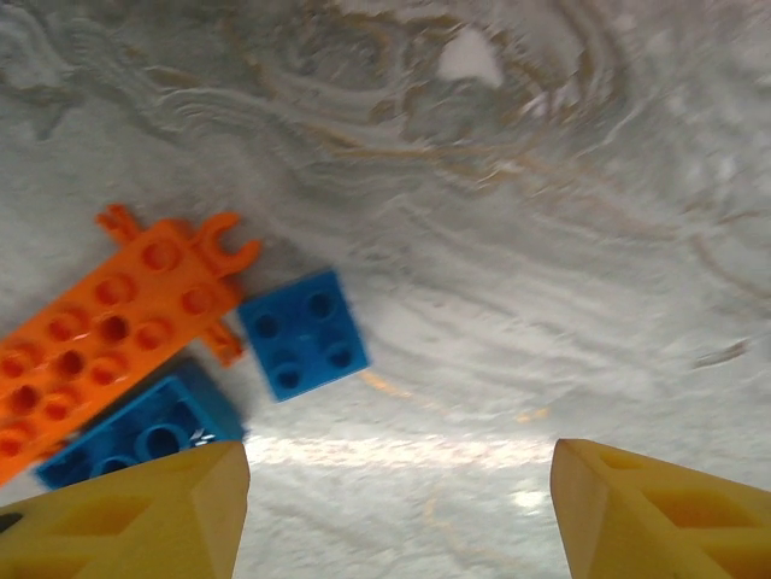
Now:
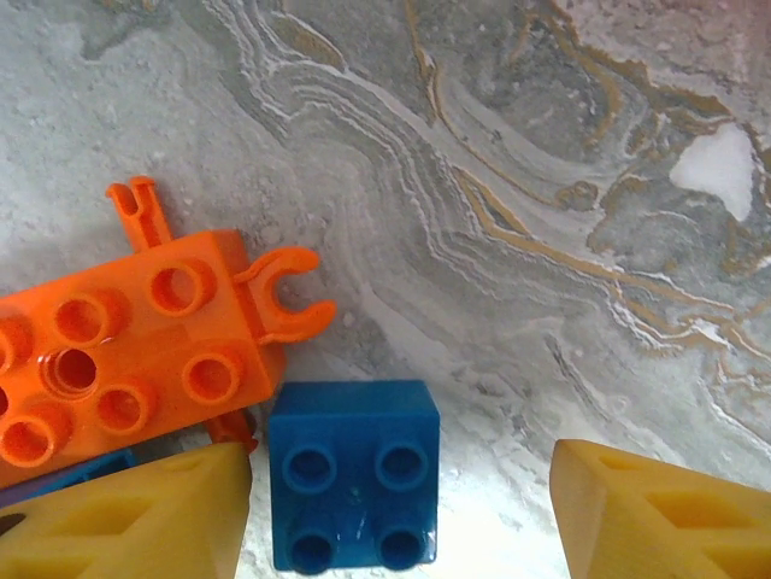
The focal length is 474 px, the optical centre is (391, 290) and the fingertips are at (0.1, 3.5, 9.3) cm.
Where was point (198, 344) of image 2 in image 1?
[181, 286]
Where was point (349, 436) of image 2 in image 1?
[286, 300]
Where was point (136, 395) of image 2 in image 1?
[155, 326]
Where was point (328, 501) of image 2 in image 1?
[286, 342]
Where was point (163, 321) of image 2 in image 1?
[155, 279]
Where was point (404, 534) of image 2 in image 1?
[342, 350]
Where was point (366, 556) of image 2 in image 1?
[325, 371]
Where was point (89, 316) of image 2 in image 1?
[112, 291]
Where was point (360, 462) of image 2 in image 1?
[298, 314]
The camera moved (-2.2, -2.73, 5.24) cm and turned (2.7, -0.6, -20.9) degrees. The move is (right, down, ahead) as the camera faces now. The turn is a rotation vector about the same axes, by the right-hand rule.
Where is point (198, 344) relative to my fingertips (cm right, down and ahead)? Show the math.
Same point in image 1: (181, 286)
Lens distortion: small
Without the rotation = (181, 286) rotated by (-2.7, 0.6, 20.9) degrees = (199, 235)
Parallax in y = 235 - 344 = -109 px
Pixels from centre = 235 - 290 = -55 px
Depth = (focal length × move down - pixels from centre × move ahead) / parallax = (474 × (-2.73) - (-55) × 5.24) / (-109) = (-1294.02 - (-288.2)) / (-109) = -1005.82 / (-109) = 9.2 cm
Right of the camera = (x - centre x) × depth / focal length = (198 - 391) × 9.2 / 474 = -3.7 cm
Down from the camera = (y - centre y) × depth / focal length = (344 - 290) × 9.2 / 474 = 1.0 cm
Offset = (right, down, depth) - fingertips = (-3.7, 1.0, 9.2) - (0.1, 3.5, 9.3) = (-3.8, -2.5, -0.1) cm
Between the fingers? no
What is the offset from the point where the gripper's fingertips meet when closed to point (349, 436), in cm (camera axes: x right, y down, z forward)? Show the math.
Same point in image 1: (286, 300)
Lens distortion: small
Without the rotation = (286, 300) rotated by (-2.7, 0.6, 20.9) degrees = (290, 285)
Parallax in y = 285 - 436 = -151 px
Pixels from centre = 285 - 290 = -5 px
Depth = (focal length × move down - pixels from centre × move ahead) / parallax = (474 × (-2.73) - (-5) × 5.24) / (-151) = (-1294.02 - (-26.2)) / (-151) = -1267.82 / (-151) = 8.4 cm
Right of the camera = (x - centre x) × depth / focal length = (349 - 391) × 8.4 / 474 = -0.7 cm
Down from the camera = (y - centre y) × depth / focal length = (436 - 290) × 8.4 / 474 = 2.6 cm
Offset = (right, down, depth) - fingertips = (-0.7, 2.6, 8.4) - (0.1, 3.5, 9.3) = (-0.8, -0.9, -0.9) cm
Between the fingers? maybe
